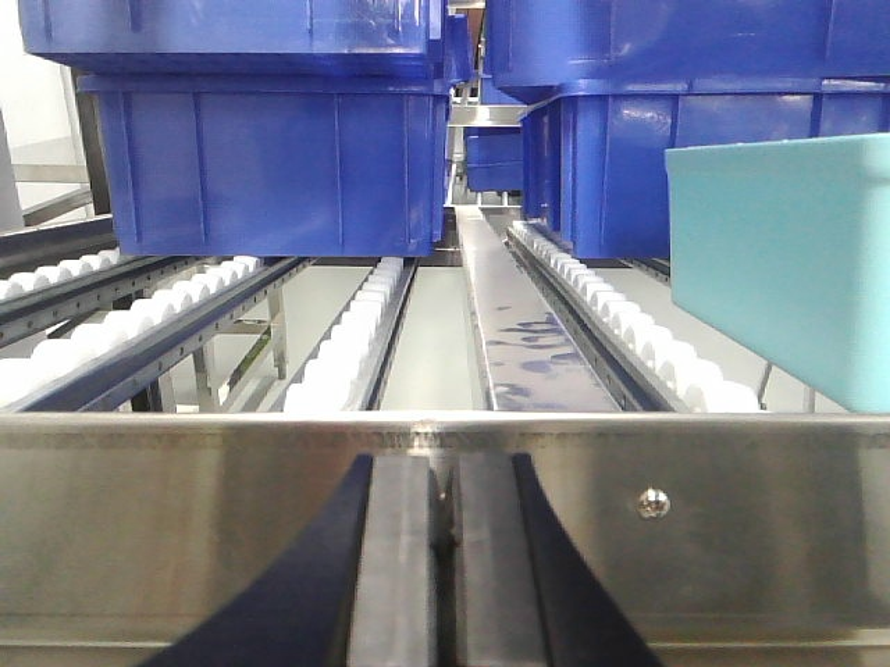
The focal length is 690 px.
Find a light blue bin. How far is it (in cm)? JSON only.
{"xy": [787, 264], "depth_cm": 31.1}
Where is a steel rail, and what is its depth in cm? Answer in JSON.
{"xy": [696, 528], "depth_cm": 20.1}
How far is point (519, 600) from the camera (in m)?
0.078
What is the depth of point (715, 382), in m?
0.305
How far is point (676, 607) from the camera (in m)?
0.203
